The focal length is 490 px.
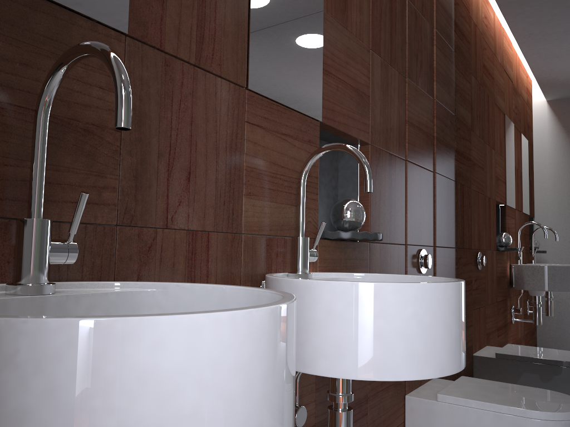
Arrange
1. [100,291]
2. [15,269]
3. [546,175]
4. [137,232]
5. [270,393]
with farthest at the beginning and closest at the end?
1. [546,175]
2. [137,232]
3. [100,291]
4. [15,269]
5. [270,393]

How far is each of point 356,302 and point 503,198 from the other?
164 cm

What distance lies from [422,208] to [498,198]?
1.61ft

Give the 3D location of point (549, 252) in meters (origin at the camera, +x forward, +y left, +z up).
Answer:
(2.10, -1.13, -0.16)

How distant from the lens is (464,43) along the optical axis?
7.80 ft

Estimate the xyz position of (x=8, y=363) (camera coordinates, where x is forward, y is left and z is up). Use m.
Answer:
(0.33, 0.19, -0.10)

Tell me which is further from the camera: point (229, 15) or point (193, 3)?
point (229, 15)

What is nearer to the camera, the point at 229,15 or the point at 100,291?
the point at 100,291

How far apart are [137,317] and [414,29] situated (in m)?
1.90

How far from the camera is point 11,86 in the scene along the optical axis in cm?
66

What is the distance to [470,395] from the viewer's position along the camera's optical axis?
1.71m

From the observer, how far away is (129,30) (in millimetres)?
827

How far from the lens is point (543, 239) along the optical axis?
212 centimetres

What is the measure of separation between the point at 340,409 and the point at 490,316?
142 cm

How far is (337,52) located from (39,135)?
3.26 feet

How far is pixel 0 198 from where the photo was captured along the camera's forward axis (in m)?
0.65

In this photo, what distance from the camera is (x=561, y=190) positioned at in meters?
2.10

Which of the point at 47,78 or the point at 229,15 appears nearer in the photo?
the point at 47,78

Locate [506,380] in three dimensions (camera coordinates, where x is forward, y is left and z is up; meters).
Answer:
(2.16, -0.97, -0.73)

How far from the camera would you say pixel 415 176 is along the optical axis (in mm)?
1923

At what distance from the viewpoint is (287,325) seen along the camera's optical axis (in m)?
0.47

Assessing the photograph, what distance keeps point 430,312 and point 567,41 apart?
1829 mm

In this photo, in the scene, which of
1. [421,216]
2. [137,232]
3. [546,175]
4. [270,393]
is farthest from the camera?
[546,175]
